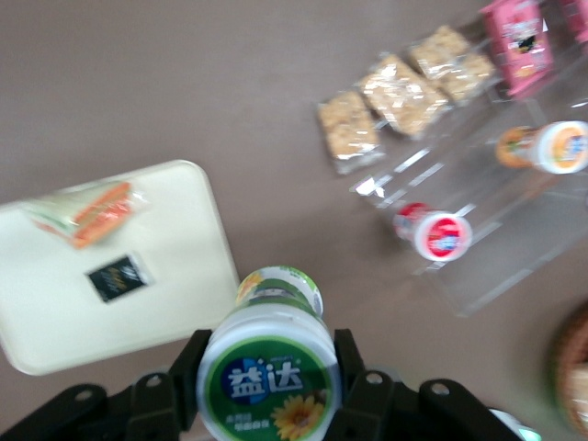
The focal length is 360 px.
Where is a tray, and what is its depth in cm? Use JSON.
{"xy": [175, 266], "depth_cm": 54.7}
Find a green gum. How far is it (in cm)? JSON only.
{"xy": [271, 368], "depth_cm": 12.5}
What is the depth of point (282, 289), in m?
0.170
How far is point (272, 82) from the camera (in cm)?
50.5
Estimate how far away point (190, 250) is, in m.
0.543
